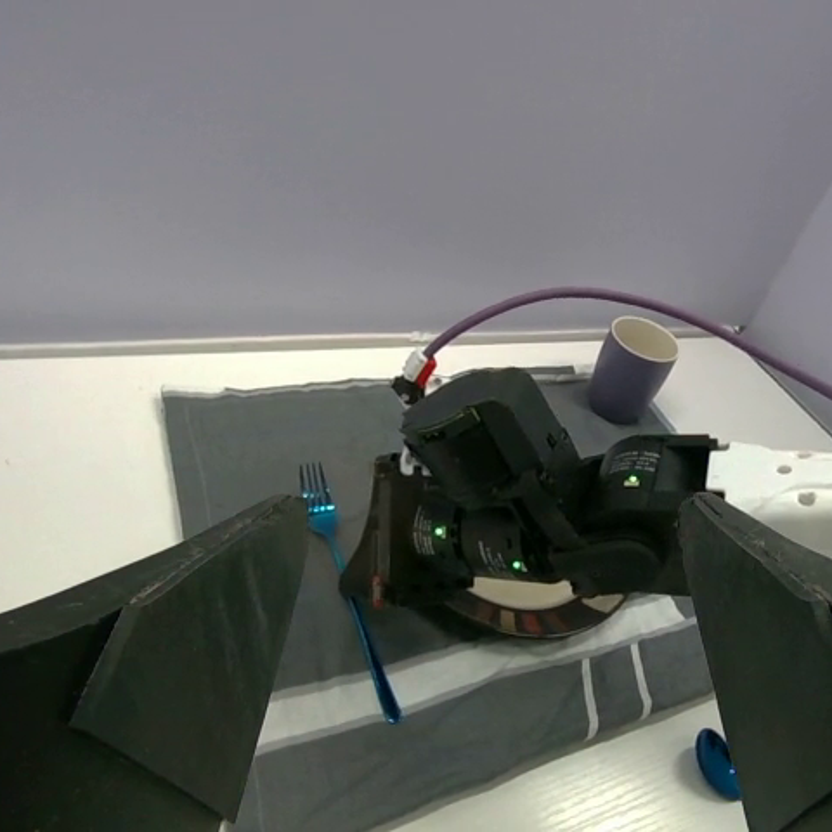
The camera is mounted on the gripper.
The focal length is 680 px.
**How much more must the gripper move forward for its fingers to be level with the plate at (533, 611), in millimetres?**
~143 millimetres

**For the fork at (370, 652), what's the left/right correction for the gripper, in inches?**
left 3.9 inches

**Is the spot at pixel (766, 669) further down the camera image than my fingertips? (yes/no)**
yes

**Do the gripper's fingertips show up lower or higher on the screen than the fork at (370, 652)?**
higher

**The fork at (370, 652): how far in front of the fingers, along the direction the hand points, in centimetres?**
~9.6 centimetres

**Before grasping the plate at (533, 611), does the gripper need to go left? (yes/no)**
no

